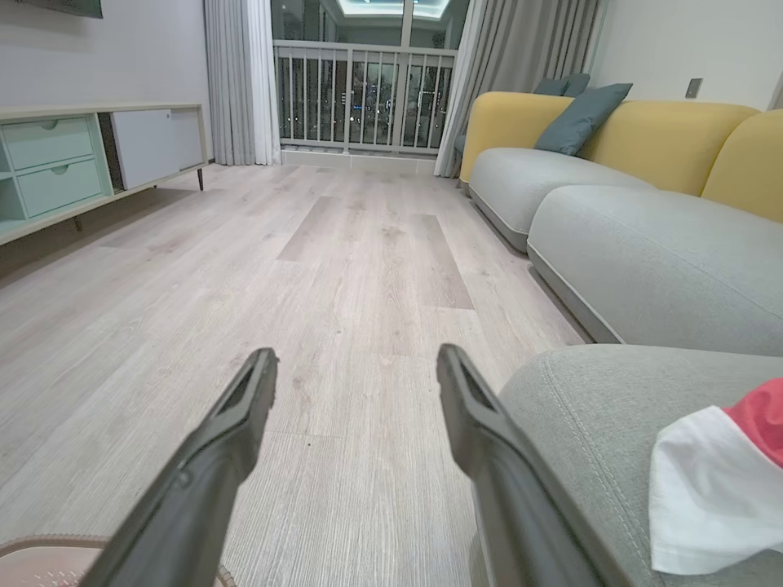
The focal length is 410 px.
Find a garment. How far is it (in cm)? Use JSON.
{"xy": [770, 469], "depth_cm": 22.8}
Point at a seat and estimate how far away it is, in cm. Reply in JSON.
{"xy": [590, 408], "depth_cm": 37.6}
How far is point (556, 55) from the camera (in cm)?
342.8
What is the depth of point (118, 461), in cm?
72.2
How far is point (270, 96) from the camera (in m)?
3.426
